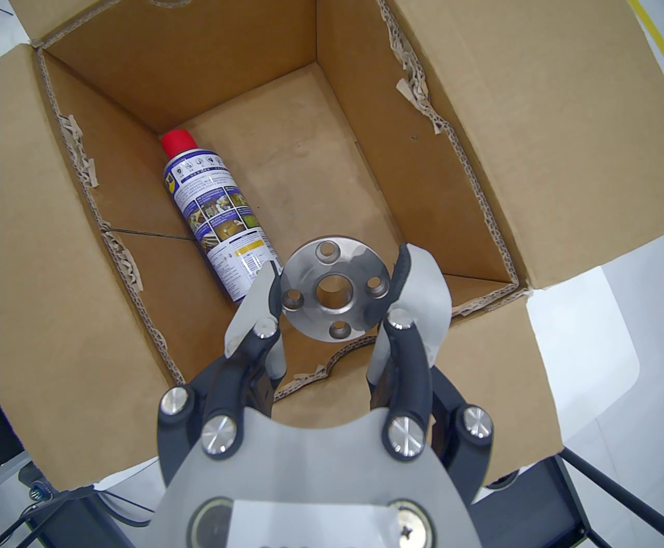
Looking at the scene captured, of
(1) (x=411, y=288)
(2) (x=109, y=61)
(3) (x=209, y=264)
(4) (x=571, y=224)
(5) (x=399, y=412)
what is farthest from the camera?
(3) (x=209, y=264)

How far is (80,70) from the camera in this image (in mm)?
179

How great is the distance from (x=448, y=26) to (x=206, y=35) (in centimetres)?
20.3

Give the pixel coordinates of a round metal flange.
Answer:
[335,289]

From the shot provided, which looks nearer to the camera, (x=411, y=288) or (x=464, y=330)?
(x=411, y=288)

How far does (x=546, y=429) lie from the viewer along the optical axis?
6.13 inches

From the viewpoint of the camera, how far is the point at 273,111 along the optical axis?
0.299m

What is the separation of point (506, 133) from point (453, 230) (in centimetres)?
7.6

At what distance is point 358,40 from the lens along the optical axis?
0.614 ft

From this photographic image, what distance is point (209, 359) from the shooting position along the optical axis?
198 millimetres

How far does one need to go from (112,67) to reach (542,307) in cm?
54.2

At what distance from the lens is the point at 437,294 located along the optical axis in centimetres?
8.9

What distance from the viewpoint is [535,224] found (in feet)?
0.470

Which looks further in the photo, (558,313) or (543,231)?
(558,313)

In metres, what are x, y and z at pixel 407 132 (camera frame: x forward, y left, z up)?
(0.191, -0.067, 0.104)

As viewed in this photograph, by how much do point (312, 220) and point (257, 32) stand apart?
195mm

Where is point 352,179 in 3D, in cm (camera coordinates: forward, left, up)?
(30.3, -3.6, 10.4)

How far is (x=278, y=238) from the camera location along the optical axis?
0.305 metres
